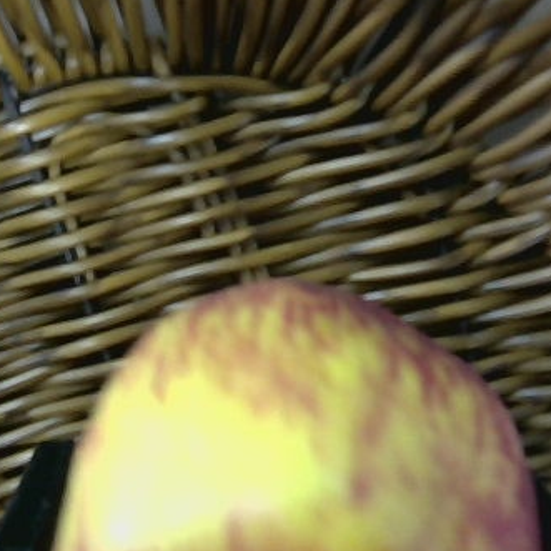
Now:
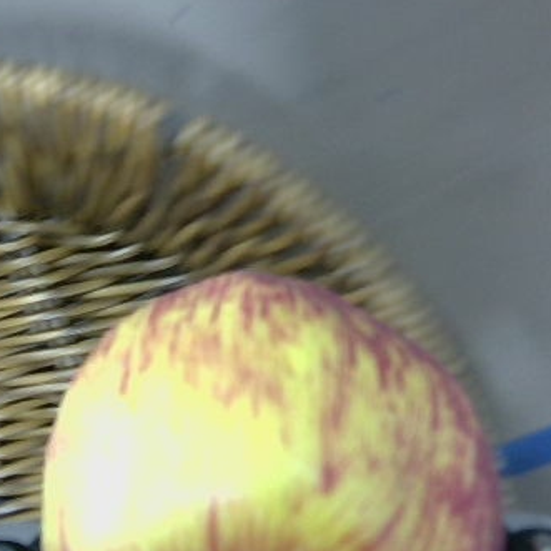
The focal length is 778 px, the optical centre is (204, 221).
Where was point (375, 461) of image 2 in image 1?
moved
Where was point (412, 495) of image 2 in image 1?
moved
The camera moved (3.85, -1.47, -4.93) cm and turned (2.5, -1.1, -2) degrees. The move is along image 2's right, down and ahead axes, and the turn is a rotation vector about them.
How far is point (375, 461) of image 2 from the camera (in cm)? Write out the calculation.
In image 1: it moved, so can't triangulate
Depth ~ 10.3 cm
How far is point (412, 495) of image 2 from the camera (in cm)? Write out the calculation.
In image 1: it moved, so can't triangulate
Depth ~ 10.3 cm
